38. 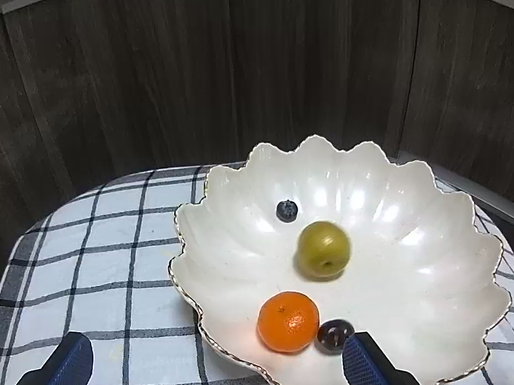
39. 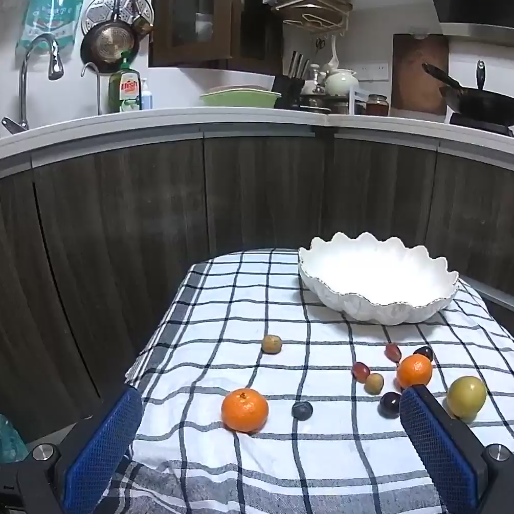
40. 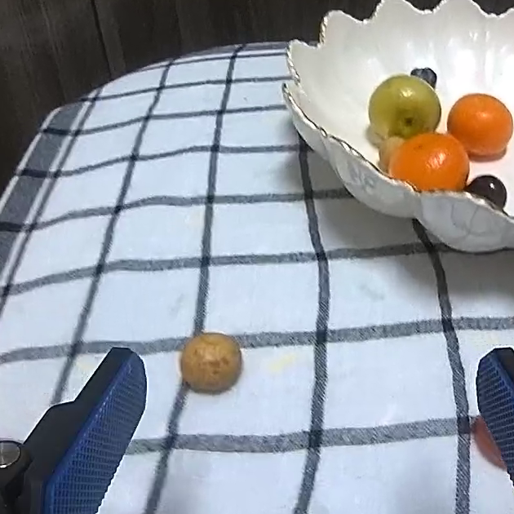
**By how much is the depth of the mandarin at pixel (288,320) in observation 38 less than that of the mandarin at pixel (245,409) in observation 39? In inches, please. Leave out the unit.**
2.2

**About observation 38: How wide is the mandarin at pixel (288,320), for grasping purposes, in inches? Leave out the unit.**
1.8

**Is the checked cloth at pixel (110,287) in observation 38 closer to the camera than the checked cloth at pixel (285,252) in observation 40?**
No.

